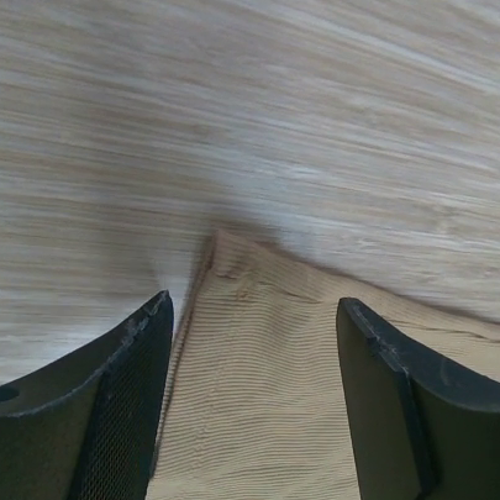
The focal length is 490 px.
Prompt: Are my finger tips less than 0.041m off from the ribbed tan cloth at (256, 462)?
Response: no

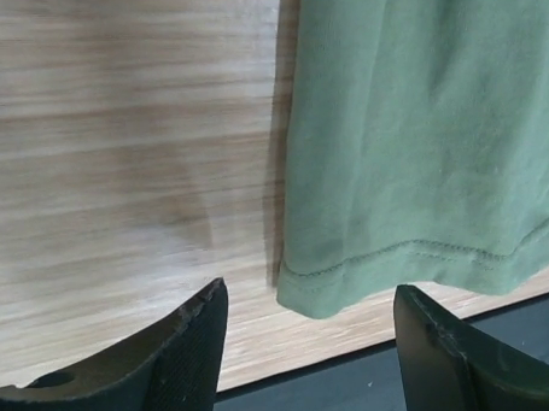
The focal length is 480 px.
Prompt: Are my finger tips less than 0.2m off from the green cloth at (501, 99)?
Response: yes

